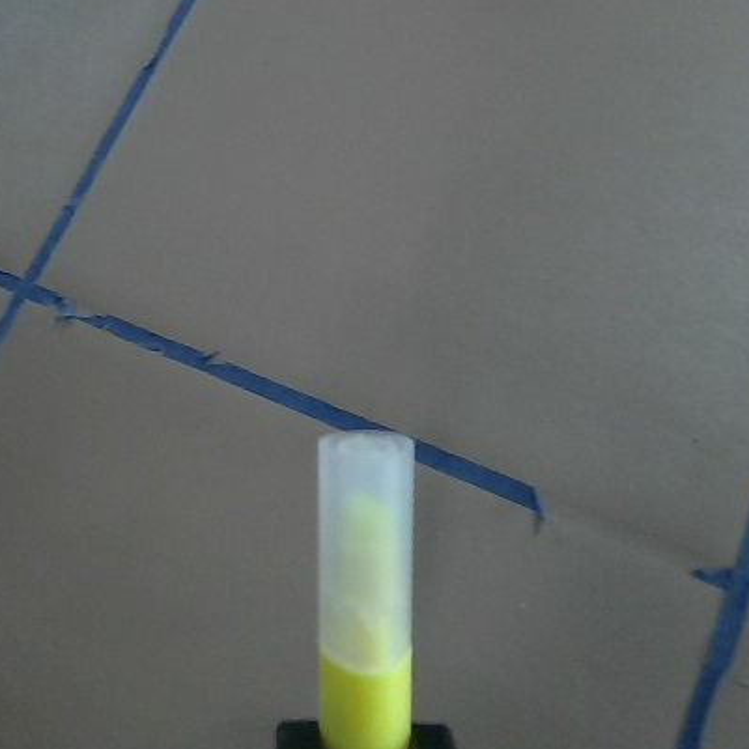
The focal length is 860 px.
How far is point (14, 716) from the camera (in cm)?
41.1
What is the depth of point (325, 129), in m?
0.497
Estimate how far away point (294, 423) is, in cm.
43.3
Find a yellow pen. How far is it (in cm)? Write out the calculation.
Position in the image: (367, 467)
Opposite edges: (320, 596), (409, 596)
Apparent span = 409 − 320 = 89 px
Physical span ≈ 1.5 cm
Depth = focal length × physical span ÷ apparent span = 860 × 1.5 ÷ 89 = 14.5 cm
